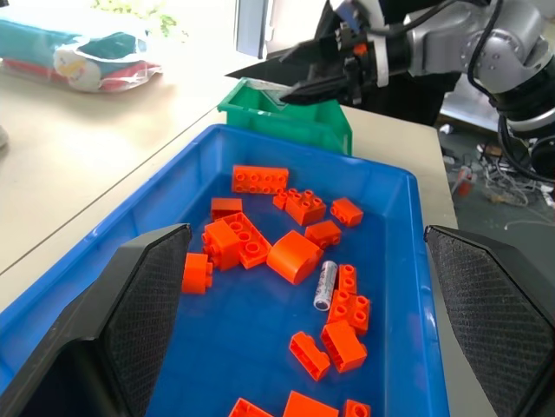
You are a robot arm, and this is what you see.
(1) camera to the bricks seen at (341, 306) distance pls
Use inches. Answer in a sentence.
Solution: The z-distance from the camera to the bricks seen at (341, 306) is 10.0 in.
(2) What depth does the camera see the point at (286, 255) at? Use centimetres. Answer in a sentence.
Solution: The distance between the lens and the point at (286, 255) is 27.3 cm.
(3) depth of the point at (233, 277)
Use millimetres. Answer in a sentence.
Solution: The estimated depth of the point at (233, 277) from the camera is 279 mm.
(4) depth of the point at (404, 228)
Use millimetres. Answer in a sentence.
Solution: The point at (404, 228) has a depth from the camera of 296 mm.
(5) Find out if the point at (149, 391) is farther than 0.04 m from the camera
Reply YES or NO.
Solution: YES.
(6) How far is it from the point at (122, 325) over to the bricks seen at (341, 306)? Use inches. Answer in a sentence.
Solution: The straight-line distance between the point at (122, 325) and the bricks seen at (341, 306) is 8.4 in.
